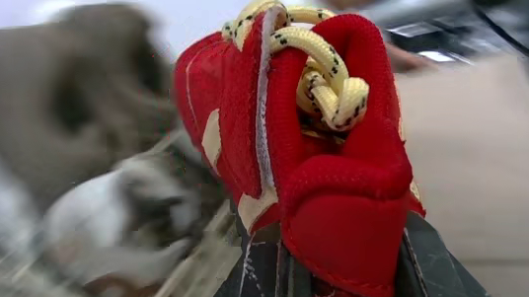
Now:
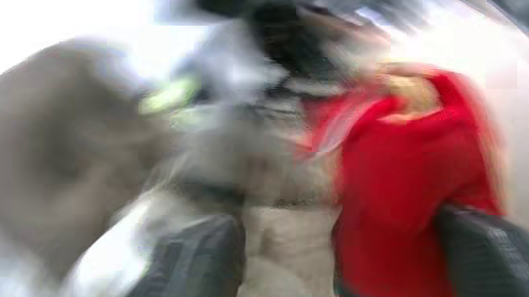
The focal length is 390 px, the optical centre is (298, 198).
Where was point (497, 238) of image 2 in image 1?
on the gripper
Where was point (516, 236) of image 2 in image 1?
on the gripper
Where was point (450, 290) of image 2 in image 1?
on the gripper
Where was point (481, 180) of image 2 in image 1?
moved
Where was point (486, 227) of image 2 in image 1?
on the gripper
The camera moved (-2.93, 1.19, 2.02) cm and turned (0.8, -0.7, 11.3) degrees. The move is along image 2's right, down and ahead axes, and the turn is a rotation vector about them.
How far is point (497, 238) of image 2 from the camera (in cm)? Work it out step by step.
Match in image 1: it moves with the camera, so can't triangulate
Estimated depth ≈ 7.4 cm
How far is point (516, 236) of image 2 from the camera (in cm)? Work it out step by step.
Match in image 1: it moves with the camera, so can't triangulate
Estimated depth ≈ 7.4 cm
